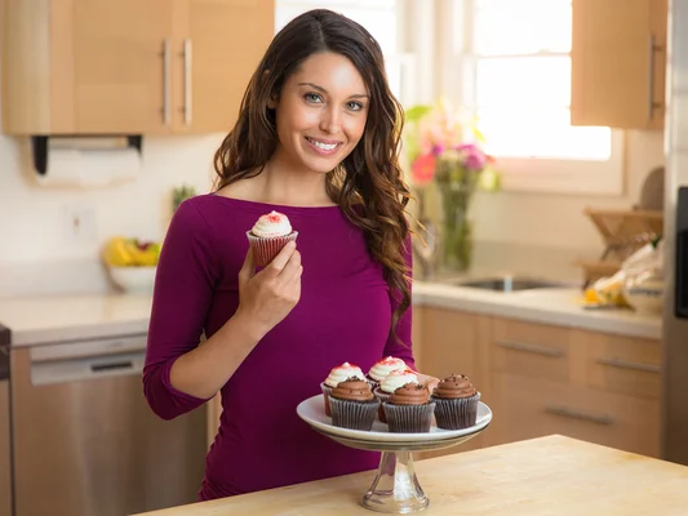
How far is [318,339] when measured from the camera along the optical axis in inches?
80.4

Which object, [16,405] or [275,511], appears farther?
[16,405]

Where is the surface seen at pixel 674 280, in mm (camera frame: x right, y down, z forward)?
(920, 63, 3294)

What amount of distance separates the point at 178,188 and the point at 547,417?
155cm

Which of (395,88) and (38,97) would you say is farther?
(395,88)

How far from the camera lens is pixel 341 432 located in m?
1.72

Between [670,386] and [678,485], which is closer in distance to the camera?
[678,485]

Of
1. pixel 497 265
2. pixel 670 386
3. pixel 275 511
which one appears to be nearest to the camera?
pixel 275 511

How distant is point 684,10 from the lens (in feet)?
10.3

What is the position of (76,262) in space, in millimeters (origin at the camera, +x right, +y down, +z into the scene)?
(-925, 16, 4092)

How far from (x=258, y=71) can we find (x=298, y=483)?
72cm

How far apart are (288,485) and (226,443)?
145mm

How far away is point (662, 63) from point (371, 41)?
196 cm

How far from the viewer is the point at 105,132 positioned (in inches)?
146

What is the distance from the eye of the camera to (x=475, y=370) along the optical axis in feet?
13.2

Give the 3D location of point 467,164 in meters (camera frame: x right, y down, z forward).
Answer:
(0.48, -0.36, 4.61)

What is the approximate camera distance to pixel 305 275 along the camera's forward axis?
2072 millimetres

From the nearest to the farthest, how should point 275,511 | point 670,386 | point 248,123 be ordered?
point 275,511 → point 248,123 → point 670,386

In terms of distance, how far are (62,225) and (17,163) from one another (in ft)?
0.88

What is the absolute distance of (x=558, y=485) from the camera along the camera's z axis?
1.94m

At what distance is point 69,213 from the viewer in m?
4.06

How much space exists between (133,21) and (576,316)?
5.47 feet

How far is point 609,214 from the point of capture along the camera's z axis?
165 inches
